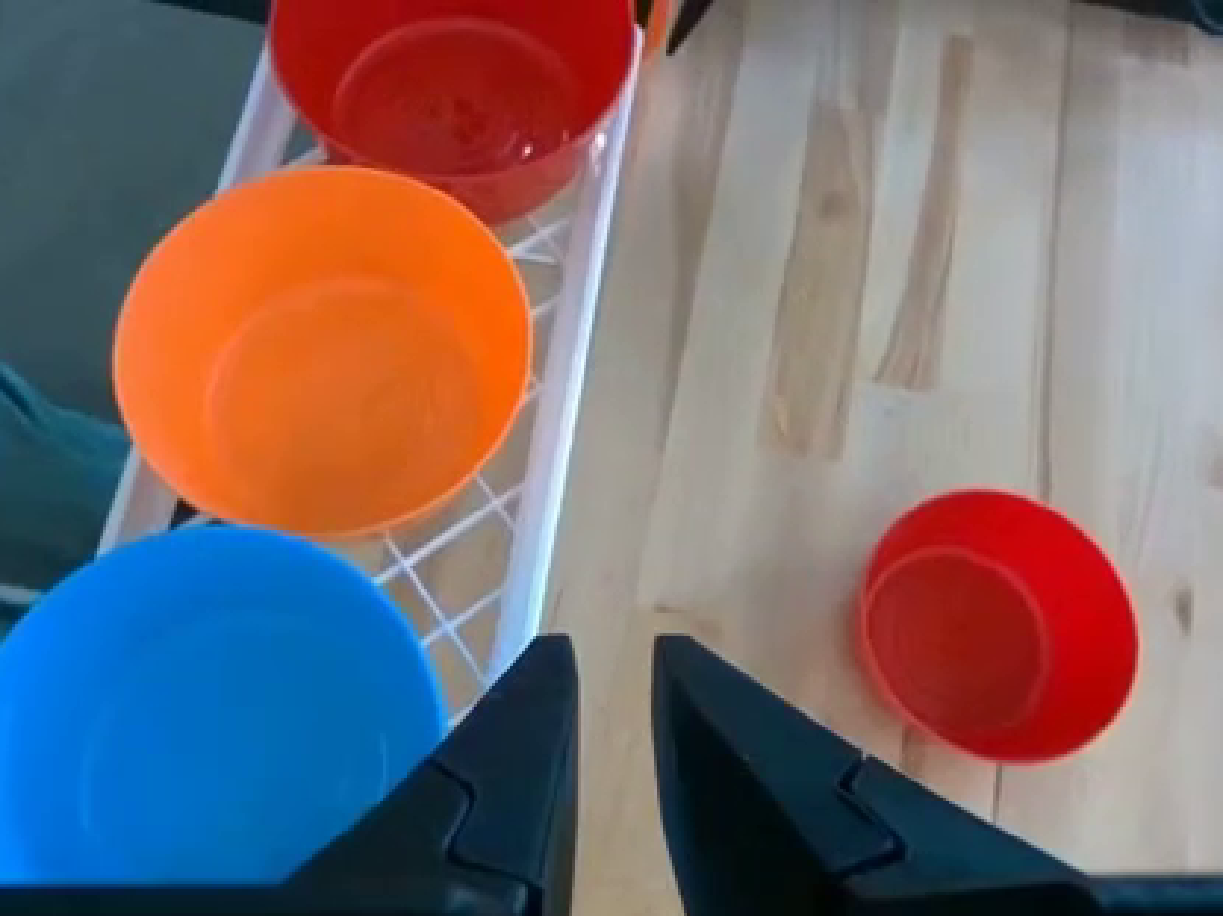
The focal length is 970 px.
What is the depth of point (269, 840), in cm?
26.1
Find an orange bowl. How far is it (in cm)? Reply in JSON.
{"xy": [322, 325], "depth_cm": 31.0}
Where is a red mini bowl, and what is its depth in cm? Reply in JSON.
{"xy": [997, 628], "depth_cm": 44.9}
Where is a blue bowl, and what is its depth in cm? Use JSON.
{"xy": [204, 711], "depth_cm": 27.2}
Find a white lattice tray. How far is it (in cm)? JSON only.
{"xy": [461, 564], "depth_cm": 45.4}
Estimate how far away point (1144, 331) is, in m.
0.504
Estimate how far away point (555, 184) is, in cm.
32.9
